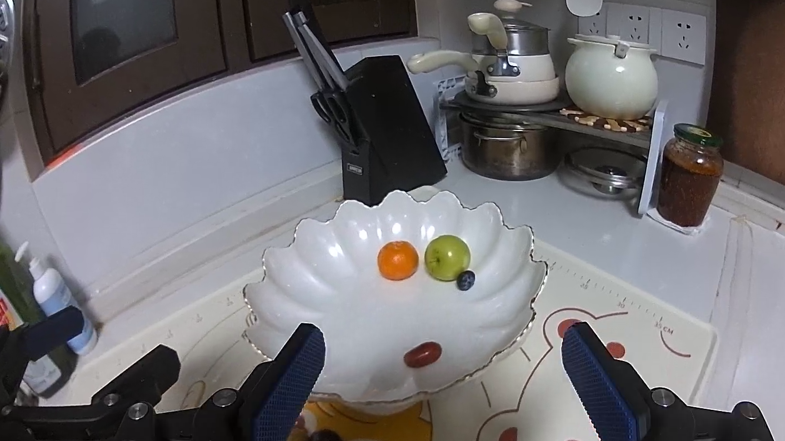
Which way do you tap the jar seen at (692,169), left or right in this view, to close the gap between it and the green fruit seen at (448,256)?
Answer:
left
If we keep only the pixel columns to the right of the jar's center, is the green fruit seen at (448,256)'s center kept?
Answer:
no
